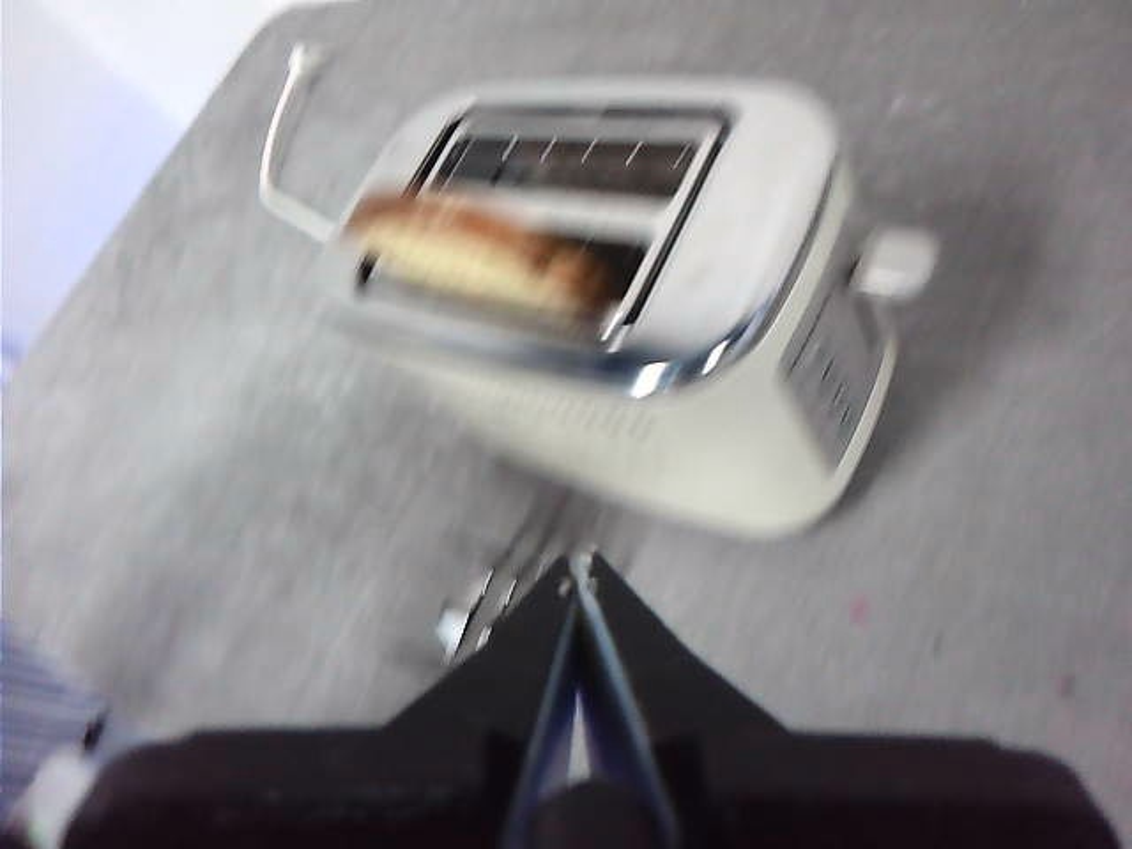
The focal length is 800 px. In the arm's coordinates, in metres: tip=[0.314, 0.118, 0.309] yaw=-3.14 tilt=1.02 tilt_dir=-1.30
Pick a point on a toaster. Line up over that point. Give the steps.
Toaster: pixel (743, 444)
Where the gripper would land: (843, 848)
Error right in the image ≈ 0.000 m
Error up in the image ≈ 0.132 m
Image right, in the arm's axes = (cos(yaw), sin(yaw)) = (cos(-3.14), sin(-3.14)) = (-1.000, -0.002)
Image up, in the arm's axes = (-sin(yaw), cos(yaw)) = (0.002, -1.000)
Move = error right × image right + error up × image up = 0.000 × (-1.000, -0.002) + 0.132 × (0.002, -1.000) = (0.000, -0.132) m
Target = tip + move = (0.314, 0.118) + (0.000, -0.132) = (0.314, -0.014) m
Distance to move = √(0.000² + (-0.132)²) = 0.132 m
Lined up to begin with (within 0.02 m)? 0.132 ≥ 0.02, so no
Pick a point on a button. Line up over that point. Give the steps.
Button: pixel (894, 264)
Where the gripper would land: (843, 848)
Error right in the image ≈ 0.071 m
Error up in the image ≈ 0.188 m
Image right, in the arm's axes = (cos(yaw), sin(yaw)) = (cos(-3.14), sin(-3.14)) = (-1.000, -0.002)
Image up, in the arm's axes = (-sin(yaw), cos(yaw)) = (0.002, -1.000)
Move = error right × image right + error up × image up = 0.071 × (-1.000, -0.002) + 0.188 × (0.002, -1.000) = (-0.071, -0.188) m
Target = tip + move = (0.314, 0.118) + (-0.071, -0.188) = (0.243, -0.070) m
Distance to move = √((-0.071)² + (-0.188)²) = 0.201 m
Lined up to begin with (within 0.02 m)? 0.201 ≥ 0.02, so no
